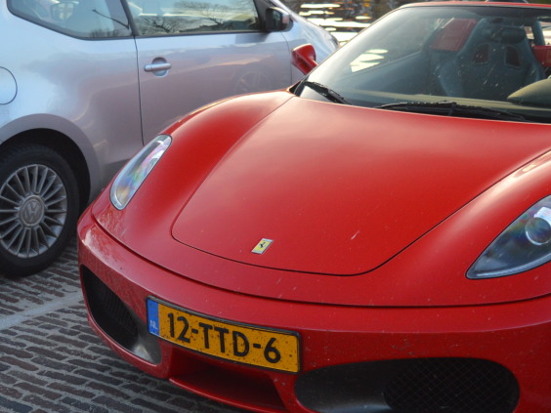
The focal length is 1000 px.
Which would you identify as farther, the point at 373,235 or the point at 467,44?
the point at 467,44

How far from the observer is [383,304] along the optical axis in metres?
2.83

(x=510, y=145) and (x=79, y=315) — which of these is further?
(x=79, y=315)

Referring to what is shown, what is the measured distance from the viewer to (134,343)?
3389mm

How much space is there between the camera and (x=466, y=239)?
2946mm

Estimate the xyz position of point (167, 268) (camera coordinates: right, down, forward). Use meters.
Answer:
(-0.33, 0.19, 3.20)

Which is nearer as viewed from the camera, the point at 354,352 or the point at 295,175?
the point at 354,352

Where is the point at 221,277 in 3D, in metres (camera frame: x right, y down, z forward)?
(-0.16, 0.21, 3.06)

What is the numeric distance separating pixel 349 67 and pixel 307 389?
182 centimetres

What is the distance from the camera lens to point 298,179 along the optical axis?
3402 mm

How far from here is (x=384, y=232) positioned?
10.0 ft

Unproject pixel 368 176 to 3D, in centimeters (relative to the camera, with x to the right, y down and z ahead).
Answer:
(31, -10, 333)

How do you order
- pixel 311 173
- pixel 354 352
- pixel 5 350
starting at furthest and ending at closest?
pixel 5 350, pixel 311 173, pixel 354 352

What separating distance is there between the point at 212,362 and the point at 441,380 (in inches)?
26.7

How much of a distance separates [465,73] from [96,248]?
65.5 inches

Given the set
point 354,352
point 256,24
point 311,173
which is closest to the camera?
point 354,352

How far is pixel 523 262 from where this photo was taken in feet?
9.39

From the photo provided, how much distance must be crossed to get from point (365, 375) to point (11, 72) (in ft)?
8.75

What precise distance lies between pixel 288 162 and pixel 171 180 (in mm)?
430

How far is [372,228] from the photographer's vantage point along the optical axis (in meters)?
3.08

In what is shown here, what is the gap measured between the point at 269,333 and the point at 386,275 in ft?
1.22

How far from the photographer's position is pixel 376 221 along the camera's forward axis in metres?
3.11

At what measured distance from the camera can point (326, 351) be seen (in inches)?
112
